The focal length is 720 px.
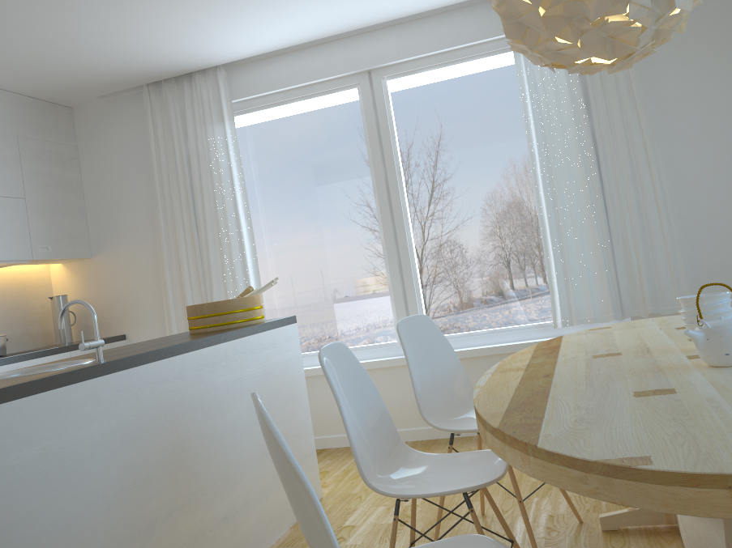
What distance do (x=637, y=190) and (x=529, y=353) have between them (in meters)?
2.00

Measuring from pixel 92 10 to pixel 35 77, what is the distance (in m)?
1.14

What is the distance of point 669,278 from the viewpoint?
414cm

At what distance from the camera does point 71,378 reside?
215cm

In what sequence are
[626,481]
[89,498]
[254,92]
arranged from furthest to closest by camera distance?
1. [254,92]
2. [89,498]
3. [626,481]

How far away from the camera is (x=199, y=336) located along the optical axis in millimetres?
3120

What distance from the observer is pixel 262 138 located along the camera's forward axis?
5.04 meters

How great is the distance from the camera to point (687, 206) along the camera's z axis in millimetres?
4165

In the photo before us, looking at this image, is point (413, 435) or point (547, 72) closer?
point (547, 72)

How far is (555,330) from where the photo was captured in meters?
4.48

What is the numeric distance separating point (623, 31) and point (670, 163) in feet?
8.18

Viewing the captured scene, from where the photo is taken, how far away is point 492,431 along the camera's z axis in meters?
1.60

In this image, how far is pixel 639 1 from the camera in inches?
73.7

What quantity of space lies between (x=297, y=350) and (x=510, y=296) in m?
1.54

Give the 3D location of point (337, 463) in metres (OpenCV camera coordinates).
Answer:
(-0.17, 1.15, 4.44)

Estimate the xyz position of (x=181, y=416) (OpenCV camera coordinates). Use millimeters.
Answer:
(-676, 522, 2674)

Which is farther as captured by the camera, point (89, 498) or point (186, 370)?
point (186, 370)

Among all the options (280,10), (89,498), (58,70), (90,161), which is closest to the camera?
(89,498)

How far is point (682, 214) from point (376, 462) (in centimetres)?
280

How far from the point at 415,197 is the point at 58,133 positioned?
267 cm

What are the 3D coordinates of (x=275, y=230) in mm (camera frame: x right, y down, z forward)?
(-638, -309, 5036)

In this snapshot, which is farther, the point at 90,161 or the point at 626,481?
the point at 90,161

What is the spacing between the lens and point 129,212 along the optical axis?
5271 millimetres
